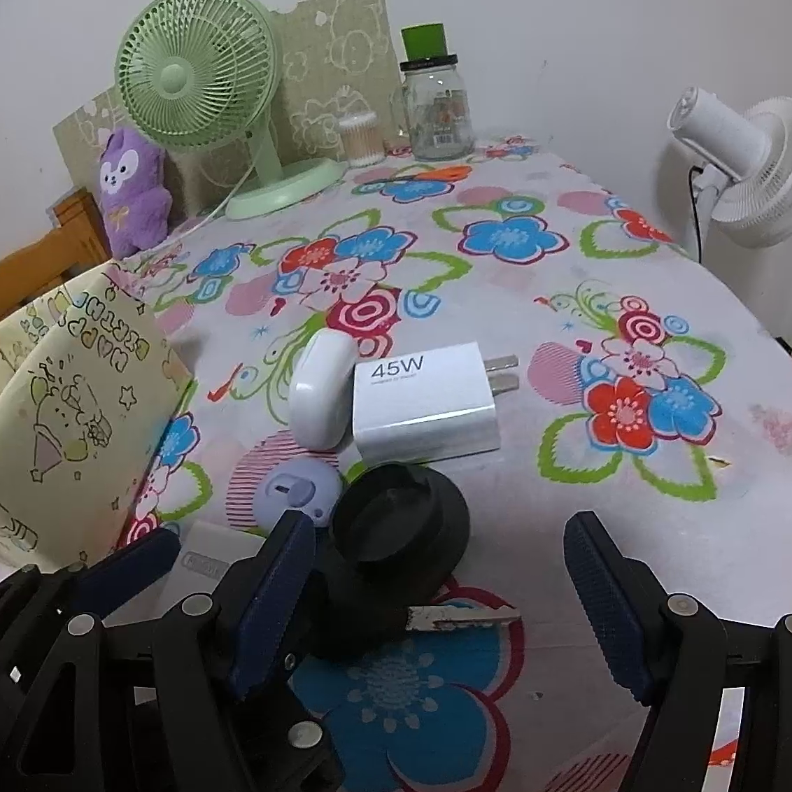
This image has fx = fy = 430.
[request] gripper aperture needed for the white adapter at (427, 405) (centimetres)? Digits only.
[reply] 5.7
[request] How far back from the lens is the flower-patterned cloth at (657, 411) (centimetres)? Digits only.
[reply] 17.5
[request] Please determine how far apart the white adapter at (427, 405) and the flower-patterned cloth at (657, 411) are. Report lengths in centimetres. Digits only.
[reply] 10.2
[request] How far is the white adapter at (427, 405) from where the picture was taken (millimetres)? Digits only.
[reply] 166
